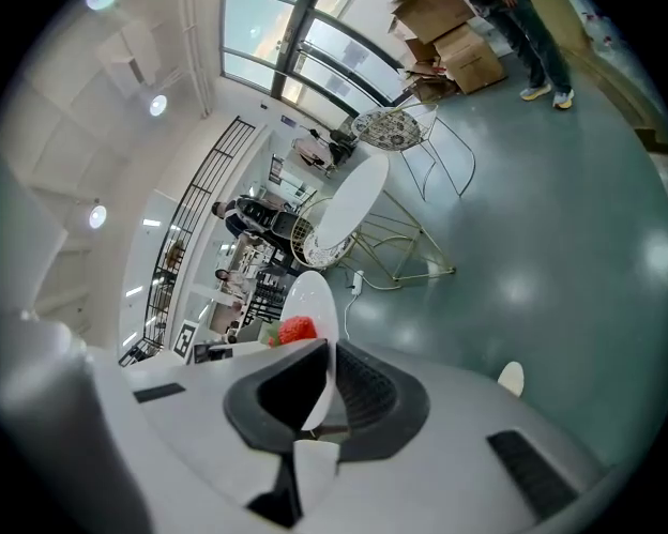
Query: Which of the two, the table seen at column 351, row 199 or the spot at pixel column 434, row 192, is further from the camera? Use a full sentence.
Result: Looking at the table seen at column 351, row 199 and the spot at pixel column 434, row 192, the one further back is the spot at pixel column 434, row 192.
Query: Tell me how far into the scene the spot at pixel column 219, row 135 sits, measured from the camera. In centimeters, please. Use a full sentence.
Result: The spot at pixel column 219, row 135 sits 341.7 centimeters from the camera.
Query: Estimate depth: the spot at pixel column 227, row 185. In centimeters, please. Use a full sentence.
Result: From where the picture was taken, the spot at pixel column 227, row 185 is about 375.0 centimeters away.
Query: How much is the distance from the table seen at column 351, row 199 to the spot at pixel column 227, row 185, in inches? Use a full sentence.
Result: The direct distance between the table seen at column 351, row 199 and the spot at pixel column 227, row 185 works out to 187.5 inches.
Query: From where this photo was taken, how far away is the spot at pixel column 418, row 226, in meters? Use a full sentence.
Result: Seen from the camera, the spot at pixel column 418, row 226 lies at a depth of 1.116 meters.
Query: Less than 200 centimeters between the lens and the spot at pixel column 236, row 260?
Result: No
